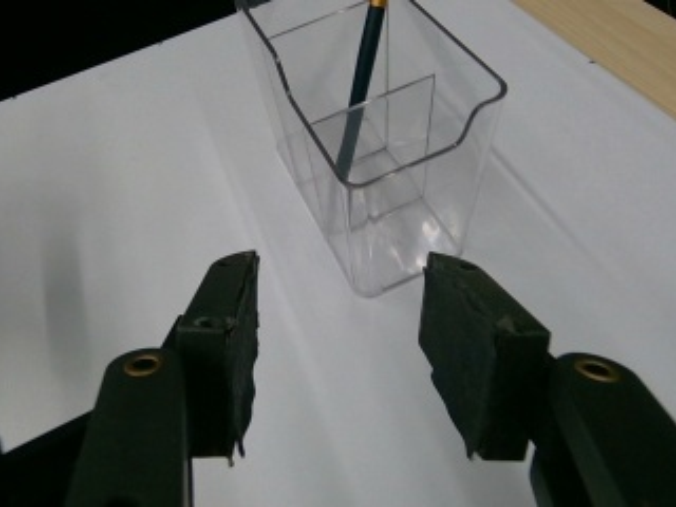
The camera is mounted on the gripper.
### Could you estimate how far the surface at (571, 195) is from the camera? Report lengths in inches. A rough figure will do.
Roughly 10 in.

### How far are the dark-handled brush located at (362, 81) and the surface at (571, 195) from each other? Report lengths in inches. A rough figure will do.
My estimate is 5 in.

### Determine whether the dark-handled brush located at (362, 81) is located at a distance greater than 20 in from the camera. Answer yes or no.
no

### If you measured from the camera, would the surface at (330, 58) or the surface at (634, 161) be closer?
The surface at (330, 58) is nearer the lens.

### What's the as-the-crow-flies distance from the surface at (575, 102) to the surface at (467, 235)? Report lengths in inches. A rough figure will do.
~5 in

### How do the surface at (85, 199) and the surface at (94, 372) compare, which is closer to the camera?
The surface at (94, 372), it seems.

